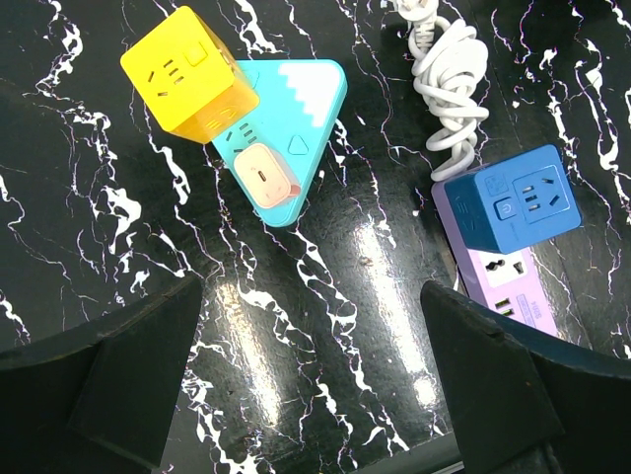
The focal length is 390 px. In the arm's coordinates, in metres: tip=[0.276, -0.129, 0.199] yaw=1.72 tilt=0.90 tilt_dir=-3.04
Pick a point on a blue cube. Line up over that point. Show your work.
Blue cube: at (511, 204)
Where the gripper would land: (302, 270)
Error right in the image: about 0.135 m
Error up in the image: about 0.048 m
Image right, in the arm's axes = (cos(yaw), sin(yaw)) = (cos(1.72), sin(1.72)) = (-0.149, 0.989)
Image up, in the arm's axes = (-sin(yaw), cos(yaw)) = (-0.989, -0.149)
Move = error right * image right + error up * image up = 0.135 * (-0.149, 0.989) + 0.048 * (-0.989, -0.149) = (-0.068, 0.126) m
New position = tip + move = (0.276, -0.129) + (-0.068, 0.126) = (0.208, -0.003) m
Length of the move = sqrt((-0.068)^2 + 0.126^2) = 0.143 m
Lined up already (within 0.02 m)? 0.143 >= 0.02, so no
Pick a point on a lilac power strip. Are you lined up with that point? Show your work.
Lilac power strip: at (500, 281)
Where the gripper would land: (302, 270)
Error right in the image: about 0.163 m
Error up in the image: about -0.007 m
Image right, in the arm's axes = (cos(yaw), sin(yaw)) = (cos(1.72), sin(1.72)) = (-0.149, 0.989)
Image up, in the arm's axes = (-sin(yaw), cos(yaw)) = (-0.989, -0.149)
Move = error right * image right + error up * image up = 0.163 * (-0.149, 0.989) + (-0.007) * (-0.989, -0.149) = (-0.017, 0.162) m
New position = tip + move = (0.276, -0.129) + (-0.017, 0.162) = (0.259, 0.033) m
Length of the move = sqrt((-0.017)^2 + 0.162^2) = 0.163 m
Lined up (within 0.02 m)? 0.163 >= 0.02, so no
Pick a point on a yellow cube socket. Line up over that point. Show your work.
Yellow cube socket: at (184, 74)
Where the gripper would land: (302, 270)
Error right in the image: about -0.078 m
Error up in the image: about 0.128 m
Image right, in the arm's axes = (cos(yaw), sin(yaw)) = (cos(1.72), sin(1.72)) = (-0.149, 0.989)
Image up, in the arm's axes = (-sin(yaw), cos(yaw)) = (-0.989, -0.149)
Move = error right * image right + error up * image up = -0.078 * (-0.149, 0.989) + 0.128 * (-0.989, -0.149) = (-0.115, -0.096) m
New position = tip + move = (0.276, -0.129) + (-0.115, -0.096) = (0.161, -0.225) m
Length of the move = sqrt((-0.115)^2 + (-0.096)^2) = 0.150 m
Lined up already (within 0.02 m)? 0.150 >= 0.02, so no
